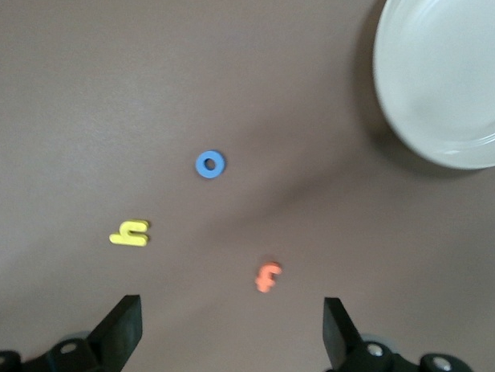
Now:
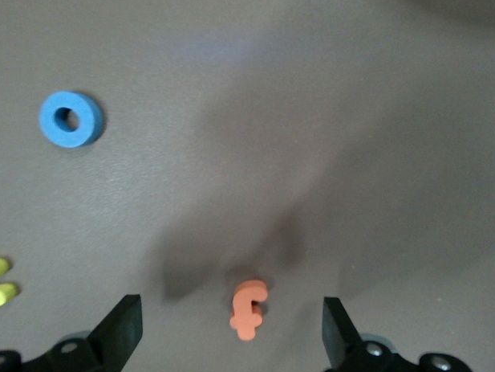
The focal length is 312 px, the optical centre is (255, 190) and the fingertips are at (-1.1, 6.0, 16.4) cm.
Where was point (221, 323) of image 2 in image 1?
[249, 280]
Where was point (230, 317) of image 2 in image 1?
[254, 277]
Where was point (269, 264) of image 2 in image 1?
[284, 256]
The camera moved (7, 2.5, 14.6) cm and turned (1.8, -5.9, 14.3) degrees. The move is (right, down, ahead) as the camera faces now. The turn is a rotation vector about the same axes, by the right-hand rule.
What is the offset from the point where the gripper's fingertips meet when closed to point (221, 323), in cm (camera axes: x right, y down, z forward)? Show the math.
In image 1: (249, 280)
Lens distortion: small
With the camera's turn undone = (249, 280) rotated by (-1.8, 5.9, -14.3) degrees = (305, 286)
Parallax in x = 305 − 221 = 84 px
Pixels from centre = 305 − 255 = 50 px
Depth = (focal length × move right − pixels from centre × move ahead) ÷ parallax = (312 × 7 − 50 × 14.6) ÷ 84 = (2184 − 730) ÷ 84 = 1454 ÷ 84 = 17.3 cm
Right of the camera = (x − centre x) × depth ÷ focal length = (221 − 255) × 17.3 ÷ 312 = -1.9 cm
Down from the camera = (y − centre y) × depth ÷ focal length = (323 − 190) × 17.3 ÷ 312 = 7.4 cm
Offset = (right, down, depth) − fingertips = (-1.9, 7.4, 17.3) − (-1.1, 6.0, 16.4) = (-0.8, 1.4, 0.9) cm
Between the fingers? maybe
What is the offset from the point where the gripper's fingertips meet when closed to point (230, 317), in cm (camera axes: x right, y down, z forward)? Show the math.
In image 1: (254, 277)
Lens distortion: small
With the camera's turn undone = (254, 277) rotated by (-1.8, 5.9, -14.3) degrees = (309, 282)
Parallax in x = 309 − 230 = 79 px
Pixels from centre = 309 − 255 = 54 px
Depth = (focal length × move right − pixels from centre × move ahead) ÷ parallax = (312 × 7 − 54 × 14.6) ÷ 79 = (2184 − 788.4) ÷ 79 = 1395.6 ÷ 79 = 17.7 cm
Right of the camera = (x − centre x) × depth ÷ focal length = (230 − 255) × 17.7 ÷ 312 = -1.4 cm
Down from the camera = (y − centre y) × depth ÷ focal length = (317 − 190) × 17.7 ÷ 312 = 7.2 cm
Offset = (right, down, depth) − fingertips = (-1.4, 7.2, 17.7) − (-1.1, 6.0, 16.4) = (-0.3, 1.2, 1.3) cm
Between the fingers? maybe
